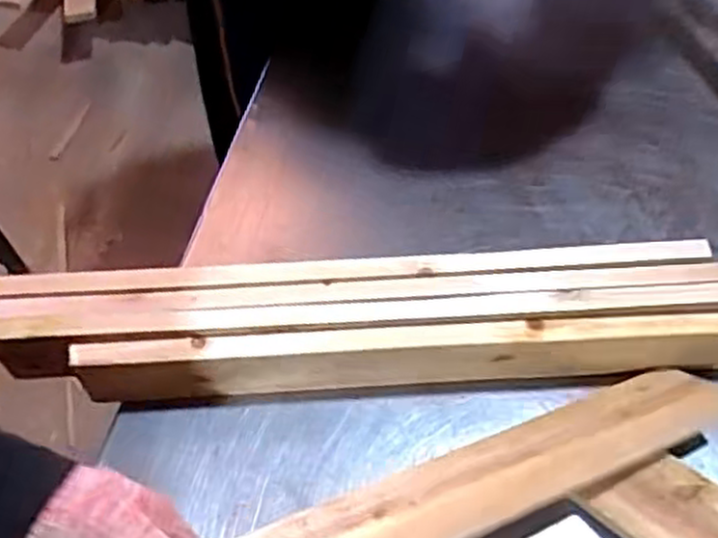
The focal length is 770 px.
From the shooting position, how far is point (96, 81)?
177.2 cm

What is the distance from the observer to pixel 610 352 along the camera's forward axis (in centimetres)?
50.4

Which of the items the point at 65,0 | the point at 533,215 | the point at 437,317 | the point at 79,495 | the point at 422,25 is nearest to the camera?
the point at 79,495

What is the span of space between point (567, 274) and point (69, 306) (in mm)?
326

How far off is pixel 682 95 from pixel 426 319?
0.355 metres

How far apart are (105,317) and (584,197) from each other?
1.221 feet

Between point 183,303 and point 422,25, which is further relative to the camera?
point 422,25

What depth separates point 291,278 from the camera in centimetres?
51.7

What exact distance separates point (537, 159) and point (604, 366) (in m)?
0.202

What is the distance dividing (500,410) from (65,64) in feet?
5.275

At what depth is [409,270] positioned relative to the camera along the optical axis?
516mm

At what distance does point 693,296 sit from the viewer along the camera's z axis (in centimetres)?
49.9

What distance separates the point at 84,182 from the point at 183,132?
240 mm

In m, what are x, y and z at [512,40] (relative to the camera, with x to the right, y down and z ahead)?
(0.144, -0.214, 0.719)

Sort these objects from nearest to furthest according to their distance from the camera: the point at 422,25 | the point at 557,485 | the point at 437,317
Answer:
the point at 557,485 → the point at 437,317 → the point at 422,25

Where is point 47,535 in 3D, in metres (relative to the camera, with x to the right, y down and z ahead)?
(-0.139, 0.119, 0.350)

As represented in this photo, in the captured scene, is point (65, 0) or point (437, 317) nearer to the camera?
point (437, 317)

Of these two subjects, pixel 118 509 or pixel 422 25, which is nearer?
pixel 118 509

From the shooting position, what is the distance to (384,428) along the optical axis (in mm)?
516

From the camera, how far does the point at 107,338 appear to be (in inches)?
19.48

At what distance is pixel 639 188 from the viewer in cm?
61.8

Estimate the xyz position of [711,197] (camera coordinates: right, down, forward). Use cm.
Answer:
(28.2, -5.7, 60.9)

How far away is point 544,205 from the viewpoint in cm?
61.4
